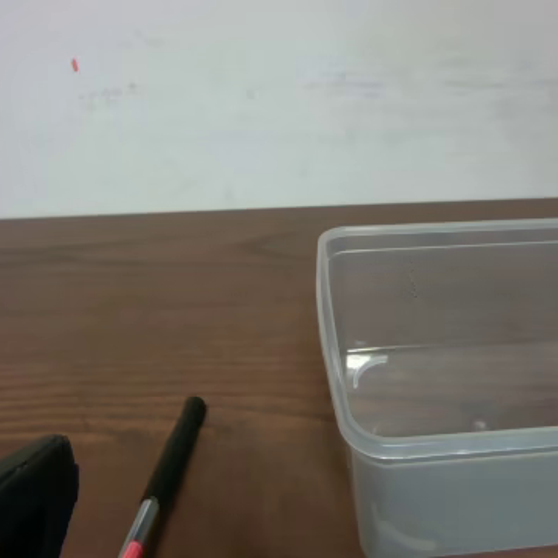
the container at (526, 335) from gripper fingertips: 33.2 centimetres
